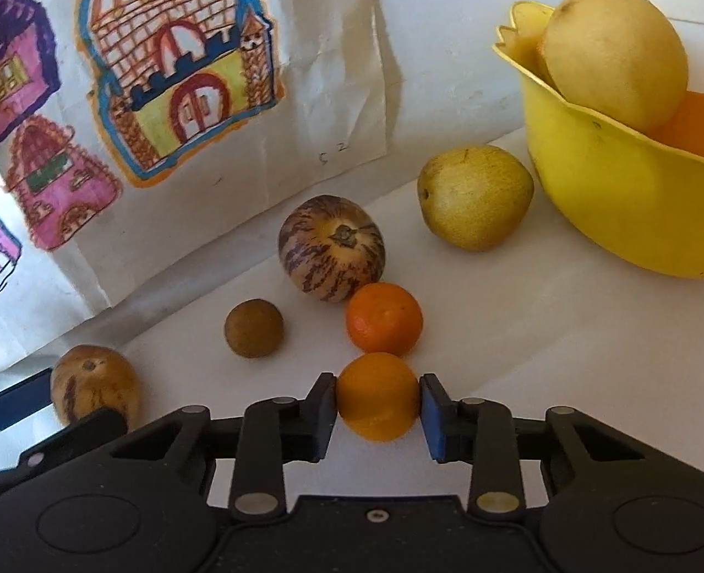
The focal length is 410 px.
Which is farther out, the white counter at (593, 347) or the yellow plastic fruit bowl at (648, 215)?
The white counter
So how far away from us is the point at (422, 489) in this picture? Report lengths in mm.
About 145mm
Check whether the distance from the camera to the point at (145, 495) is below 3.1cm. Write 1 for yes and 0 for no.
0
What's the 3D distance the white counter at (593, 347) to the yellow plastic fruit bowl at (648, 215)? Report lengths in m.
About 0.066m
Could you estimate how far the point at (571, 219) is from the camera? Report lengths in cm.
About 19.3cm
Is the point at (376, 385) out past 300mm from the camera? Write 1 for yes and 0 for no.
0
